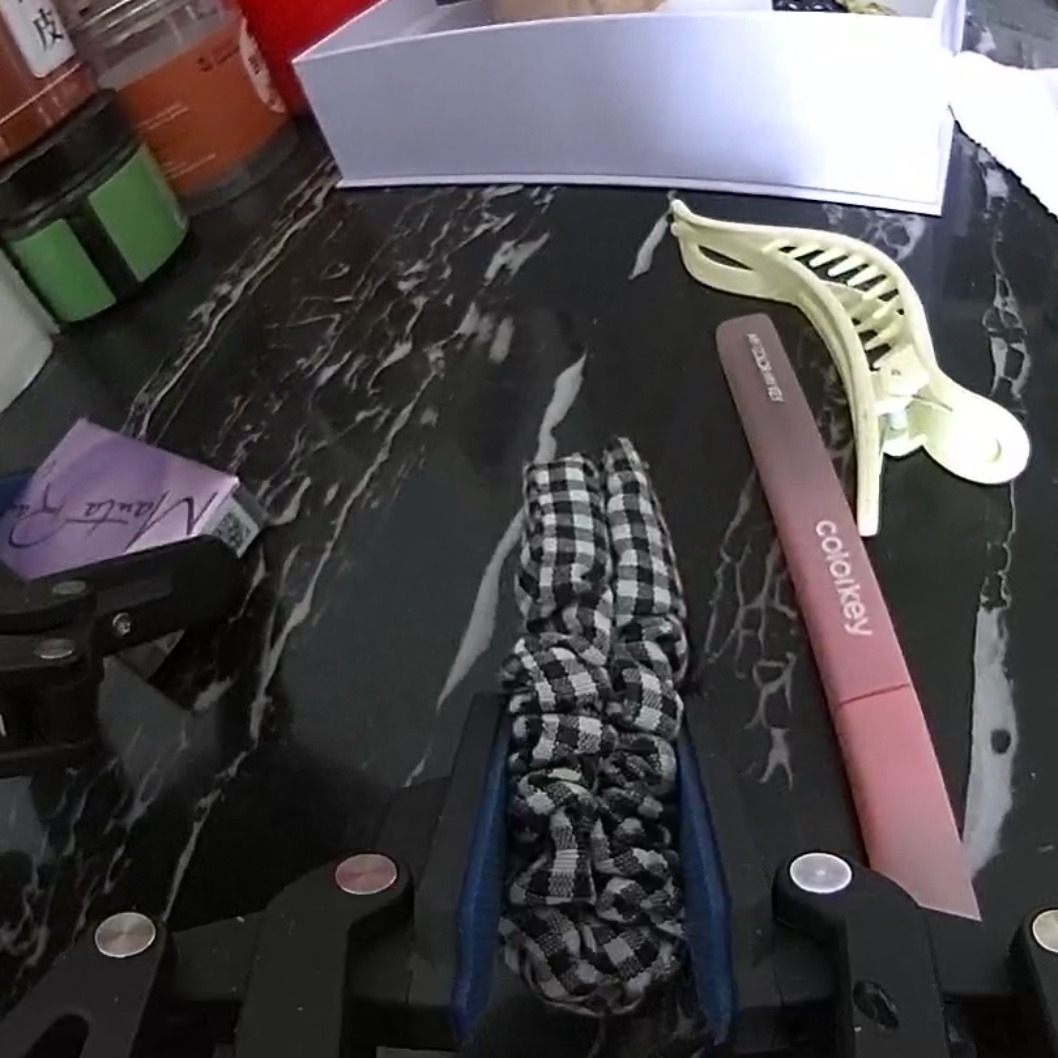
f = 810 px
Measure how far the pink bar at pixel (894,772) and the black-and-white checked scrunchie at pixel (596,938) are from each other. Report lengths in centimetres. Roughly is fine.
around 5 centimetres
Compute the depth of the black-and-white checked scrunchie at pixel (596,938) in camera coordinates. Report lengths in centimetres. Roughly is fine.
around 9 centimetres
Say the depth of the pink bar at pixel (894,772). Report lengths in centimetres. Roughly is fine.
around 11 centimetres
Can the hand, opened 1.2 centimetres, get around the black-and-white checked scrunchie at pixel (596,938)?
no
